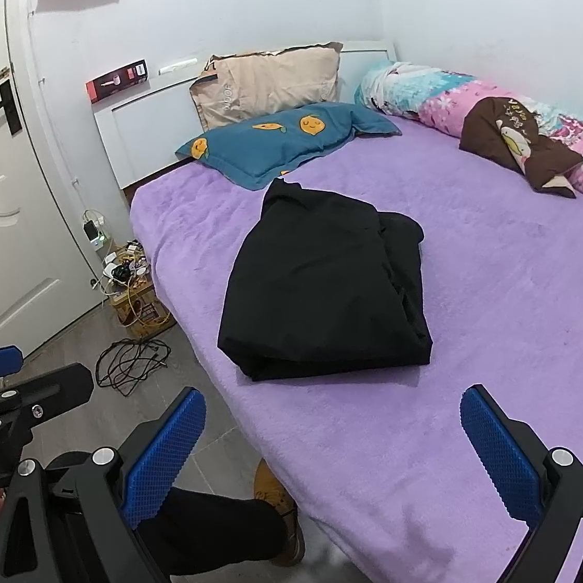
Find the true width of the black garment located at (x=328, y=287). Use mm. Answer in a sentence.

The physical width of the black garment located at (x=328, y=287) comes out to 271mm.

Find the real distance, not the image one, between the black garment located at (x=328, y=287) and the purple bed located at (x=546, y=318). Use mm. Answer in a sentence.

The black garment located at (x=328, y=287) and the purple bed located at (x=546, y=318) are 330mm apart.

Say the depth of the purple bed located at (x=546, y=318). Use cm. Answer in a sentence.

Measured from the camera, the purple bed located at (x=546, y=318) is 40.5cm away.

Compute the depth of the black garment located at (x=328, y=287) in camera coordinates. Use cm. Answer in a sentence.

The black garment located at (x=328, y=287) is at a depth of 37.2cm.

